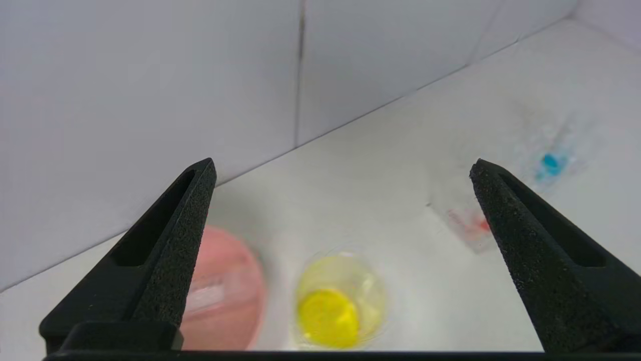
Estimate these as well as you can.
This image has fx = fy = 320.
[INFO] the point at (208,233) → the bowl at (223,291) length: 7.3cm
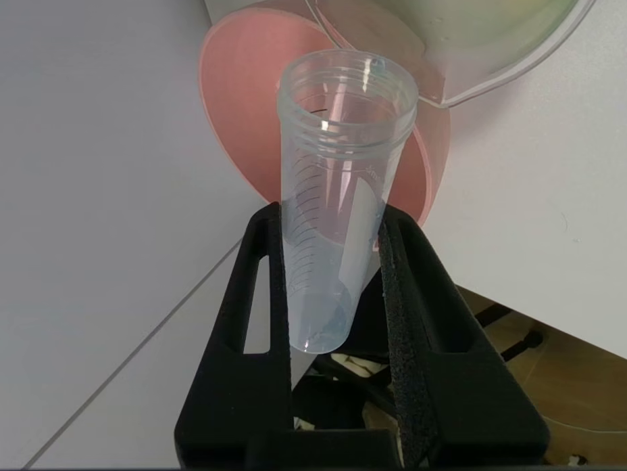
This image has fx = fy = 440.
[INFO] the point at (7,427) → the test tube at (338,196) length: 33.9cm
